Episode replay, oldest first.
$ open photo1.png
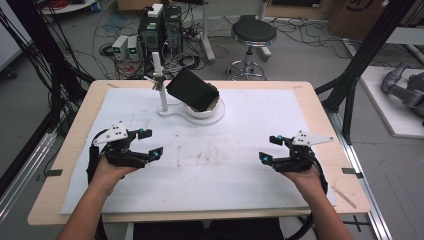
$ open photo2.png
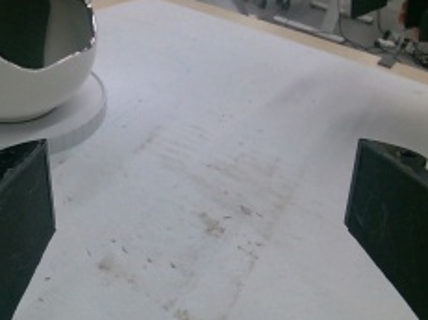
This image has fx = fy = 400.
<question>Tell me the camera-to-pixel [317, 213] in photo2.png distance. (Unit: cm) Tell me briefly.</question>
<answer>Somewhere near 30.4 centimetres.</answer>
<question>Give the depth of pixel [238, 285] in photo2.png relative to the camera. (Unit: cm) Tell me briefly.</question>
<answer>23.6 centimetres.</answer>
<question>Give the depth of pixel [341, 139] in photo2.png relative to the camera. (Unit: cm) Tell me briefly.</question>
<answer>It's roughly 40.0 centimetres from the lens.</answer>
